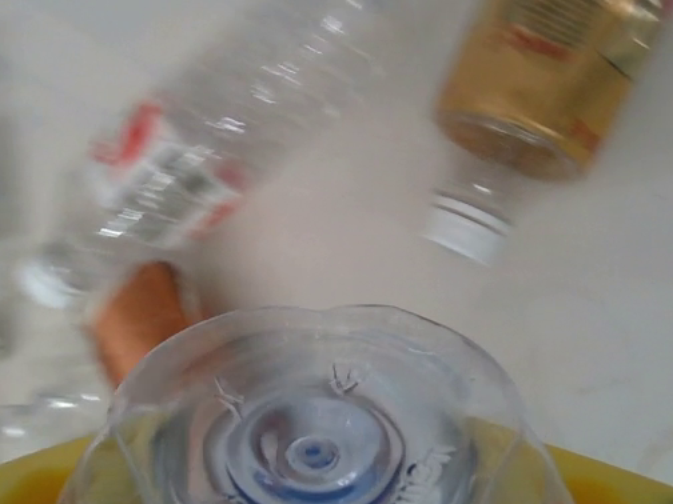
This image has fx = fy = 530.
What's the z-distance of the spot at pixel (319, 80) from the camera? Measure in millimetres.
233 mm
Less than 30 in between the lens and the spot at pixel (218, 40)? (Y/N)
Y
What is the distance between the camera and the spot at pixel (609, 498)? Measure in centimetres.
6.6 cm
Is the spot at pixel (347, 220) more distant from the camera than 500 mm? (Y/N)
N
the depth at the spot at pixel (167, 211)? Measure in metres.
0.232 m
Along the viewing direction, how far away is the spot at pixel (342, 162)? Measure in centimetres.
26.6 cm
